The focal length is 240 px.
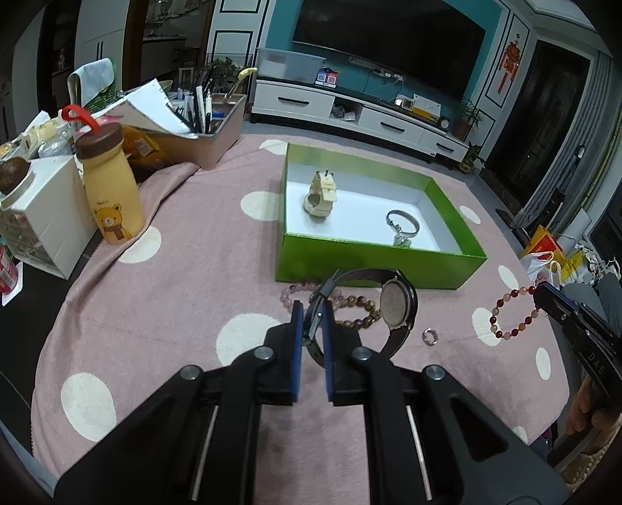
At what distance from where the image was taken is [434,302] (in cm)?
28.8

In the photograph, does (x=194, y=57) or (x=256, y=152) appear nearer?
(x=256, y=152)

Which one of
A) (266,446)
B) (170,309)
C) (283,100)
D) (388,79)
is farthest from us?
(388,79)

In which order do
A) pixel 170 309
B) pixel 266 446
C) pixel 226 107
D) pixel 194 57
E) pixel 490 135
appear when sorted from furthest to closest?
pixel 194 57
pixel 490 135
pixel 226 107
pixel 170 309
pixel 266 446

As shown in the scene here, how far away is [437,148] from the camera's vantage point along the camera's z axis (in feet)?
6.178

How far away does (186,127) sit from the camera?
306 mm

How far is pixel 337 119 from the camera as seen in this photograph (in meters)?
1.706

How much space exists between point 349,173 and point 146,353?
383mm

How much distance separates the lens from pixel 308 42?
1382 mm

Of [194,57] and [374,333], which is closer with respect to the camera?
[374,333]

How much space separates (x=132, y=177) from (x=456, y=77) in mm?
2565

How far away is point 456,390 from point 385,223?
0.343 m

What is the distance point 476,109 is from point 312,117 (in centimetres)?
176.5

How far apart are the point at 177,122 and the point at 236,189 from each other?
0.147 metres

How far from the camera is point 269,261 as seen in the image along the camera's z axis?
0.903ft

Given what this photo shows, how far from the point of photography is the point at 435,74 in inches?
60.70

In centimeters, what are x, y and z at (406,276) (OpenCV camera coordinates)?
(11.3, 3.5, 26.8)

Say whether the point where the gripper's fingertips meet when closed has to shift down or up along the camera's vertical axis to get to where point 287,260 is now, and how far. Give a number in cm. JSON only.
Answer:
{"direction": "up", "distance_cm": 2.1}

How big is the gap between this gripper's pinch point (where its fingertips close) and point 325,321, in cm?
2.8

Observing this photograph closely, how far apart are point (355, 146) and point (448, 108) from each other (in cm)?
120.4

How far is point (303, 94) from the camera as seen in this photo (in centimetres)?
151.3

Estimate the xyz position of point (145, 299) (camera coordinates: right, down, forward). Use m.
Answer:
(-0.171, 0.055, 0.201)

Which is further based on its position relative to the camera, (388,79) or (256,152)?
(388,79)

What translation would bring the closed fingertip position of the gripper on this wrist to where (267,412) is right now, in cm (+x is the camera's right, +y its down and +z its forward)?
(-3.7, 10.6, 3.3)

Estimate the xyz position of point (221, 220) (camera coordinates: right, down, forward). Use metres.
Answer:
(-0.119, -0.034, 0.301)

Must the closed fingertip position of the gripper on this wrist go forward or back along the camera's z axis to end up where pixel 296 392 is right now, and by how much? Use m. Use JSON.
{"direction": "back", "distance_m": 0.065}

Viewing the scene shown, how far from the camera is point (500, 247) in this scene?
0.450 meters
